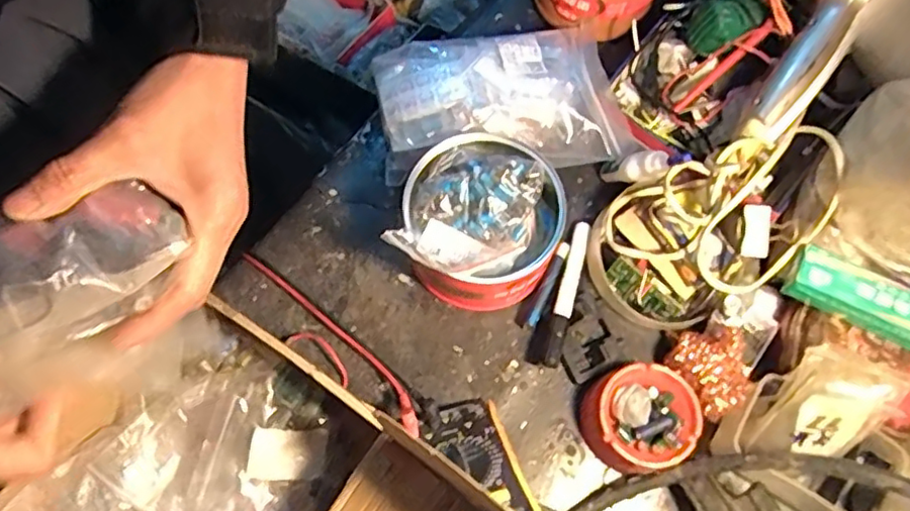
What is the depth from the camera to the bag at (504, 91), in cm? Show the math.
Edges: (382, 122), (617, 101)
Actual size across the line of sight: about 22.2 cm
Size in pixels = sqrt((617 - 382)^2 + (122 - 101)^2) = 236 px
Focal length: about 640 px
Distance from the camera = focal length * actual size / size in pixels = 640 * 22.2 / 236 = 60.2 cm
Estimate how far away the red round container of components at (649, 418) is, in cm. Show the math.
Edges: (578, 419), (704, 419)
Actual size across the line of sight: about 10.1 cm
Size in pixels = 704 - 578 = 126 px
Distance from the camera = focal length * actual size / size in pixels = 640 * 10.1 / 126 = 51.3 cm
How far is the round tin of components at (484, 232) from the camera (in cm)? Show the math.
Edges: (519, 142), (438, 298)
Actual size across the line of sight: about 14.8 cm
Size in pixels = sqrt((519 - 438)^2 + (298 - 142)^2) = 176 px
Distance from the camera = focal length * actual size / size in pixels = 640 * 14.8 / 176 = 53.8 cm
